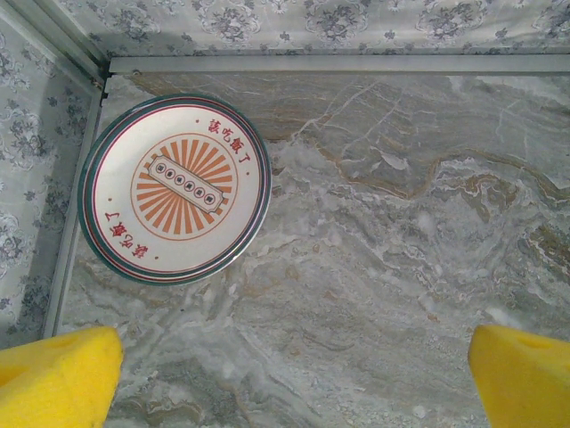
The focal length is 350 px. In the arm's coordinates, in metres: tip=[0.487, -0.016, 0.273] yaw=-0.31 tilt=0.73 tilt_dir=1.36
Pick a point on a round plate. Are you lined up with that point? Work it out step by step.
Round plate: at (175, 185)
Going straight down, the gripper lands at: (318, 323)
Error right in the picture ≈ -0.140 m
Error up in the picture ≈ 0.134 m
Picture right, in the arm's axes = (cos(yaw), sin(yaw)) = (cos(-0.31), sin(-0.31)) = (0.952, -0.305)
Picture up, in the arm's axes = (-sin(yaw), cos(yaw)) = (0.305, 0.952)
Move = error right * picture right + error up * picture up = -0.140 * (0.952, -0.305) + 0.134 * (0.305, 0.952) = (-0.092, 0.170) m
Goal = tip + move = (0.487, -0.016) + (-0.092, 0.170) = (0.395, 0.154) m
Length of the move = sqrt((-0.092)^2 + 0.170^2) = 0.193 m
Lined up (within 0.02 m)? 0.193 >= 0.02, so no
